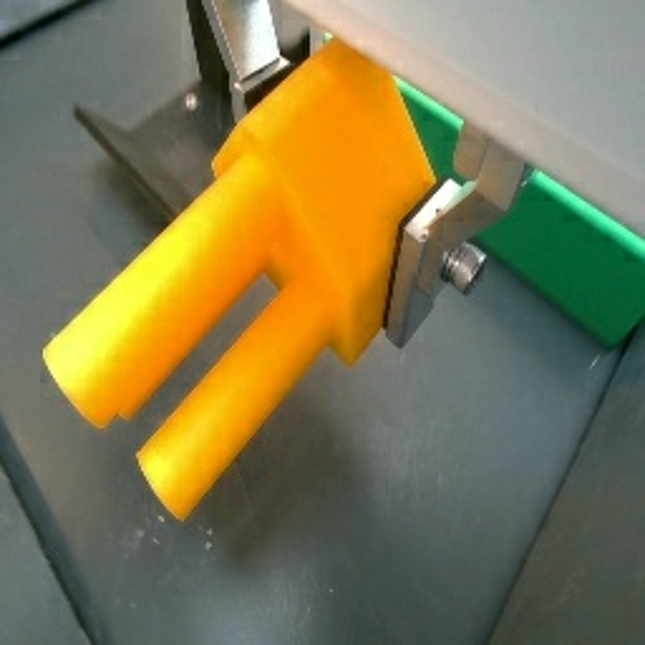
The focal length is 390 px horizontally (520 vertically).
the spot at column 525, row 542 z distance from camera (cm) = 18
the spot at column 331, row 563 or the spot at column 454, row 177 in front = spot at column 331, row 563
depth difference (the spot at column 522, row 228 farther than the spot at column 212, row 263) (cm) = 12
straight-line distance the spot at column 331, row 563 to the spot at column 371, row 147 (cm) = 13
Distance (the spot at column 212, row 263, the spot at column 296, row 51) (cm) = 16
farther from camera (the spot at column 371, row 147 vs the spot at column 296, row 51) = spot at column 296, row 51
